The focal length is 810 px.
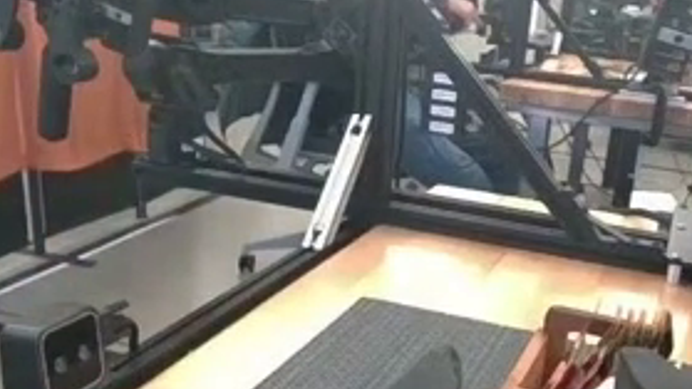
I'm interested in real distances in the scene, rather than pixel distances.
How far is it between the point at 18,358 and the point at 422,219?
0.457m

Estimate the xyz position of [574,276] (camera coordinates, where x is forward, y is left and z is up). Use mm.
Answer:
(708, -206, -73)

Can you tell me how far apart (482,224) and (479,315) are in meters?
0.186

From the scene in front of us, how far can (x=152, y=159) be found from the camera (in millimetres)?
905

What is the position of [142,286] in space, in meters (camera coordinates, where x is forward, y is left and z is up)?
(2.599, 0.623, -0.291)

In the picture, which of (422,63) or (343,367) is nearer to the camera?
(343,367)

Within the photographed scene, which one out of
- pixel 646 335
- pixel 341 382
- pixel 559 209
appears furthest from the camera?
pixel 559 209

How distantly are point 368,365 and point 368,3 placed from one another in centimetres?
38.0

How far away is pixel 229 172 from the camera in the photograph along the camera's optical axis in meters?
0.887

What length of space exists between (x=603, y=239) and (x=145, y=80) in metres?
0.485

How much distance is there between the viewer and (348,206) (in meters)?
0.800

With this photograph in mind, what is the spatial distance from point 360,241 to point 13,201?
222.8cm

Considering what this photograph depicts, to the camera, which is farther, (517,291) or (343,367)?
(517,291)

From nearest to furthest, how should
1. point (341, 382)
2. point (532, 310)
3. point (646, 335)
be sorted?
1. point (646, 335)
2. point (341, 382)
3. point (532, 310)

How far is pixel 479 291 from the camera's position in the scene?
66.2cm

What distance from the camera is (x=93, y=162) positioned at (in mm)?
2964

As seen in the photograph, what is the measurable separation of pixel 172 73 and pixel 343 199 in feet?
0.768

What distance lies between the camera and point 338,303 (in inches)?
24.30

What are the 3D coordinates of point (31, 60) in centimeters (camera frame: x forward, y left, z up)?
(269.7, 96.8, 40.9)

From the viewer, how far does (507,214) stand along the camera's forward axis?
788 millimetres

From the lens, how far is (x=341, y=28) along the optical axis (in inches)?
36.22

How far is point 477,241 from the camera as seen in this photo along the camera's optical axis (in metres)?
0.786
